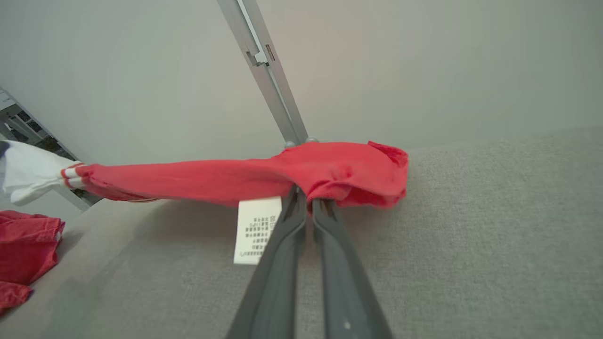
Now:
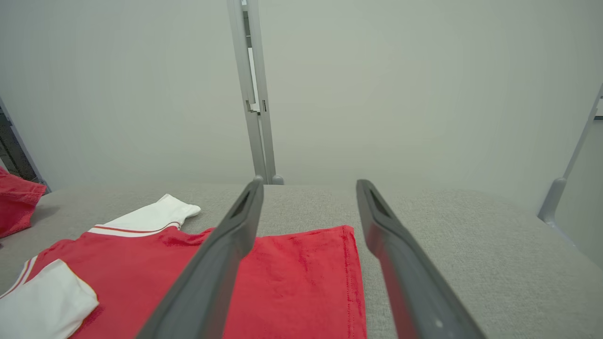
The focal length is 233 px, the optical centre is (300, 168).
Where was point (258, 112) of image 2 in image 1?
[266, 62]
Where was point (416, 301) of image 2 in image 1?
on the gripper
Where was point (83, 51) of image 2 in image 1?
[68, 49]
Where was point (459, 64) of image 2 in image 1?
out of view
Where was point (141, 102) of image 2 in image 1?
[143, 89]
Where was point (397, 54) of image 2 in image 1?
out of view
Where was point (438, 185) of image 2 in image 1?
[545, 108]
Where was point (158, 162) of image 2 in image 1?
[185, 147]
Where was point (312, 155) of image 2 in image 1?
[348, 103]
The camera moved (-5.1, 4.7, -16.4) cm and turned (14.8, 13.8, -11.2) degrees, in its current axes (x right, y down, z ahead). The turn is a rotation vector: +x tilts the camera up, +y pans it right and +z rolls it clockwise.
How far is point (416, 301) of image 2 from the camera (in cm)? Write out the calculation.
In image 1: it moves with the camera, so can't triangulate
Depth by eye ≈ 5.8 cm
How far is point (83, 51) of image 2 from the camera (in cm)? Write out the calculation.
In image 1: (68, 49)
Lens distortion: too large to triangulate
Depth by eye ≈ 72.0 cm
